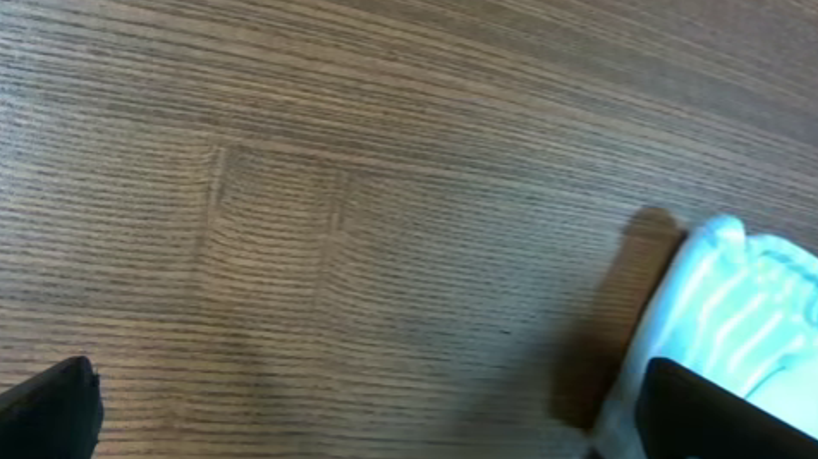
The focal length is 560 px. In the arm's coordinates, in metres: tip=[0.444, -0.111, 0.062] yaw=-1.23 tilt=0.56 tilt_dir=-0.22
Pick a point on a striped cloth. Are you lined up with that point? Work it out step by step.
Striped cloth: pixel (787, 332)
Spot straight below the gripper: (291, 306)
Gap right in the image ≈ 0.190 m
Gap up in the image ≈ -0.018 m
Image right, in the arm's axes = (cos(yaw), sin(yaw)) = (cos(-1.23), sin(-1.23)) = (0.334, -0.942)
Image up, in the arm's axes = (-sin(yaw), cos(yaw)) = (0.942, 0.334)
Move = gap right * image right + gap up * image up = 0.190 * (0.334, -0.942) + (-0.018) * (0.942, 0.334) = (0.047, -0.185) m
Goal = tip + move = (0.444, -0.111) + (0.047, -0.185) = (0.491, -0.296) m
Distance to move = sqrt(0.047^2 + (-0.185)^2) = 0.191 m
Lined up (within 0.02 m)? 0.191 >= 0.02, so no
